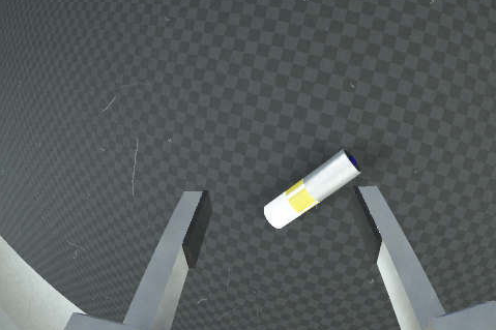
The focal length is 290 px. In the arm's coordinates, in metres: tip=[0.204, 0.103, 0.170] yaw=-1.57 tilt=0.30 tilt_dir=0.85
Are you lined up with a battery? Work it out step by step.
Battery: at (312, 189)
Spot straight below the gripper: (309, 151)
Error right in the image ≈ 0.004 m
Error up in the image ≈ -0.019 m
Image right, in the arm's axes = (cos(yaw), sin(yaw)) = (cos(-1.57), sin(-1.57)) = (0.001, -1.000)
Image up, in the arm's axes = (-sin(yaw), cos(yaw)) = (1.000, 0.001)
Move = error right × image right + error up × image up = 0.004 × (0.001, -1.000) + (-0.019) × (1.000, 0.001) = (-0.019, -0.004) m
Goal = tip + move = (0.204, 0.103) + (-0.019, -0.004) = (0.185, 0.099) m
Distance to move = √((-0.019)² + (-0.004)²) = 0.019 m
Lined up (within 0.02 m)? 0.019 < 0.02, so yes
